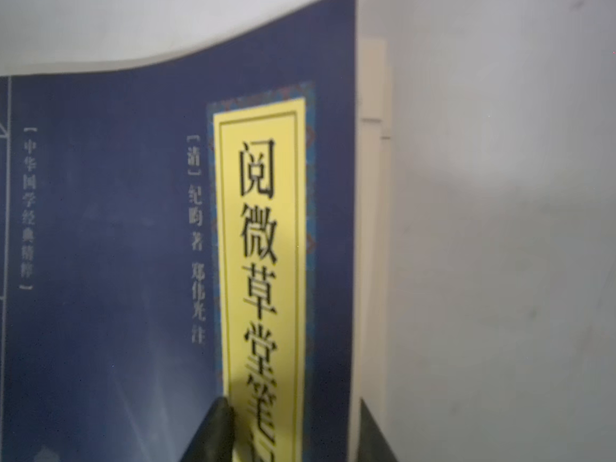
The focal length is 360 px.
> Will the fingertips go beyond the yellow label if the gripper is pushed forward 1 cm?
No.
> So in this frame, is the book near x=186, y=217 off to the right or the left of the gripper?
Left.
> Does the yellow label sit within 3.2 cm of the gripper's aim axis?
No.
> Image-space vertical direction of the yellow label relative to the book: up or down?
Up.
